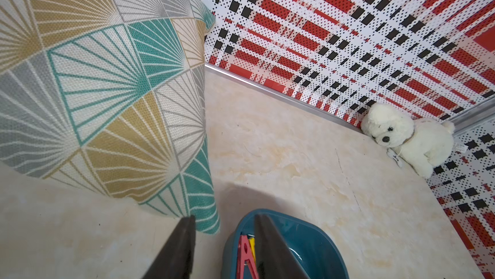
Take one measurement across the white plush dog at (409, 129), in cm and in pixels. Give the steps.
Physical size ≈ 26.4 cm
Opposite edges: (375, 103), (447, 157)
Size in the image = √((447 − 375)² + (157 − 103)²) = 90 px
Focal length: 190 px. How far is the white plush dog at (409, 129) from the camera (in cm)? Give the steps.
Depth = focal length × physical size / size in the image = 190 × 26.4 / 90 = 55.7 cm
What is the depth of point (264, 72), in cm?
57.8
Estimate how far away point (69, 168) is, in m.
0.155
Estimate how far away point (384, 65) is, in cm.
52.8
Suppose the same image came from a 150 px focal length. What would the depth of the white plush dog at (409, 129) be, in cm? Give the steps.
Depth = focal length × physical size / size in the image = 150 × 26.4 / 90 = 44.0 cm
